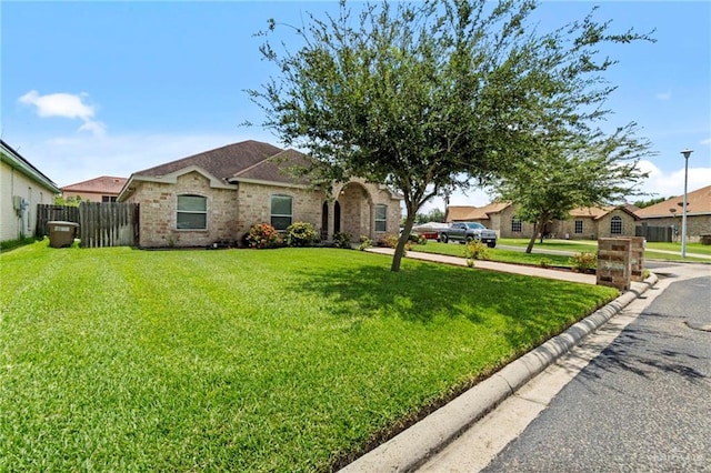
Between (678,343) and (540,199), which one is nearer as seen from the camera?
(678,343)

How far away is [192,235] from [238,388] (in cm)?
1356

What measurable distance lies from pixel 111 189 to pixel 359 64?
47.1 metres

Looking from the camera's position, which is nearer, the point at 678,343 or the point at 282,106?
the point at 678,343

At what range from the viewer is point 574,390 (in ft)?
11.8

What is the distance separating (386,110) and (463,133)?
1.66 meters

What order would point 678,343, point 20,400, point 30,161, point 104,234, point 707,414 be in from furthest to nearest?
point 30,161 → point 104,234 → point 678,343 → point 707,414 → point 20,400

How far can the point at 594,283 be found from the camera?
8.99m

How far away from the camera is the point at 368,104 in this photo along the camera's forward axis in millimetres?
7090

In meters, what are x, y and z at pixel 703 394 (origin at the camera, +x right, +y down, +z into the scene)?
(3.47, 1.58, 3.50)

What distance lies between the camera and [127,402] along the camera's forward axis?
2.64 meters

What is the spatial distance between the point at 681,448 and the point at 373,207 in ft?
57.7

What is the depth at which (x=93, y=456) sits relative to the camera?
2.08 metres

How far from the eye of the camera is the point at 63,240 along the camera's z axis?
13258 millimetres

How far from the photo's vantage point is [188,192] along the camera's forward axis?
579 inches

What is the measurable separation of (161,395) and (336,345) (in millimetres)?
1727

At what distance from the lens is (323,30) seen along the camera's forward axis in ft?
25.0

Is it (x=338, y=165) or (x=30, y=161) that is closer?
(x=338, y=165)

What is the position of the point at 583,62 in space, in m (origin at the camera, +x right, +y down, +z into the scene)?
(4.42, -3.37, 6.79)

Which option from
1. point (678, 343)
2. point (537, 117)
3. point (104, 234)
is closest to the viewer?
point (678, 343)

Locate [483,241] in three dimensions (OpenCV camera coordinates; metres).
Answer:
(8.42, 0.33, 23.02)

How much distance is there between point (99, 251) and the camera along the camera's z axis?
1216cm

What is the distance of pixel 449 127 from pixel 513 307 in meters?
3.65
